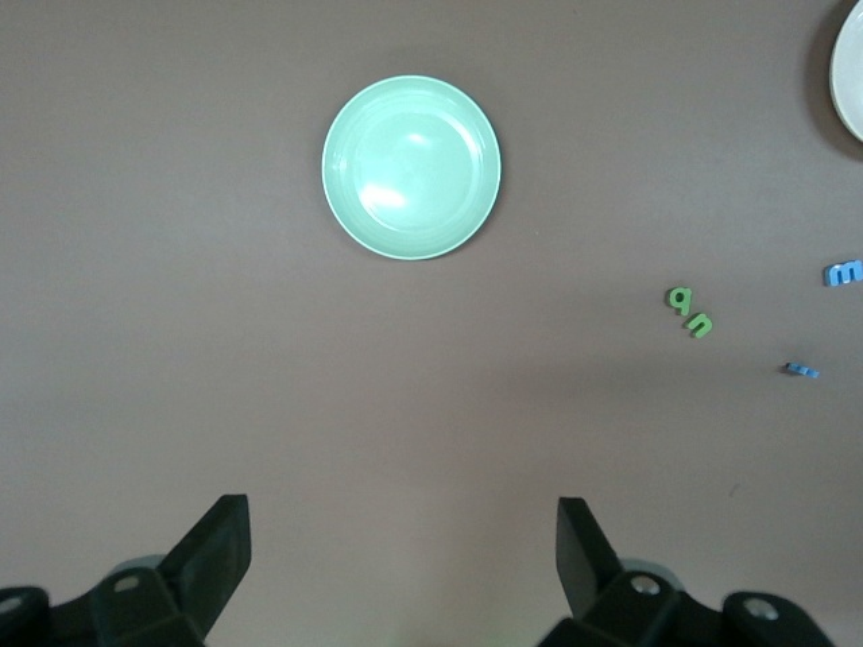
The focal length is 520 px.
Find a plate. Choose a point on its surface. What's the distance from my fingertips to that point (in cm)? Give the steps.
Where the fingertips would meet: at (403, 526), depth ≈ 16.4 cm
Plate: at (411, 151), depth ≈ 59.9 cm
Ahead = object depth - fingertip depth = 59.9 - 16.4 = 43.5 cm
Right of the fingertips ≈ -1.7 cm
Down from the fingertips ≈ -26.6 cm
Straight-line distance = √(ahead² + right² + down²) = √(43.5² + (-1.7)² + (-26.6)²) = 51.0 cm
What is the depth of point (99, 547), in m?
0.693
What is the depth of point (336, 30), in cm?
58.6
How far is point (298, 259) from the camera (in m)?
0.626
